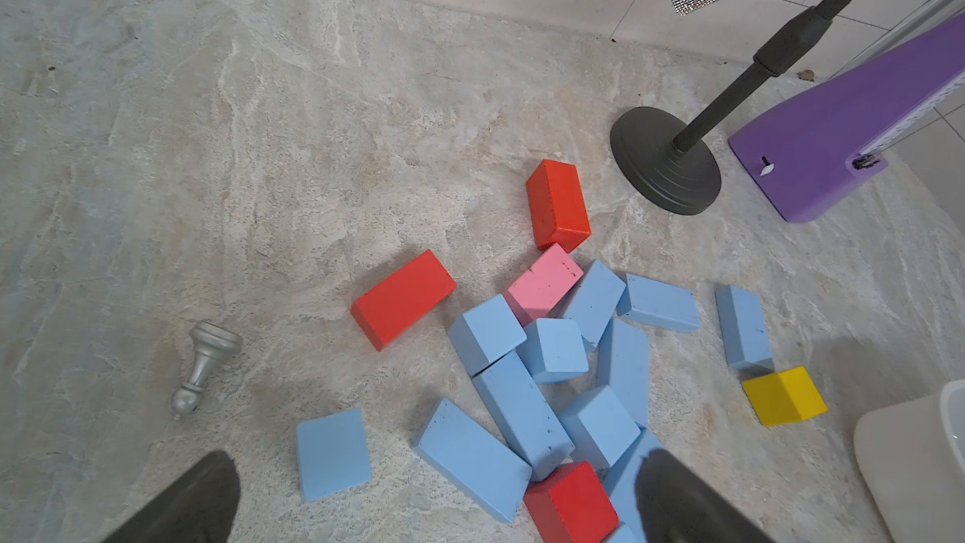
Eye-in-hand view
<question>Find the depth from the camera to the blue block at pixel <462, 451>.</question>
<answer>roughly 214 mm</answer>
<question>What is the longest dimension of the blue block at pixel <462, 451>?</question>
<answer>roughly 59 mm</answer>
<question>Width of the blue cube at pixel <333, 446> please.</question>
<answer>roughly 29 mm</answer>
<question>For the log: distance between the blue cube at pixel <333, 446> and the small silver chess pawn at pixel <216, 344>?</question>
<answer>roughly 70 mm</answer>
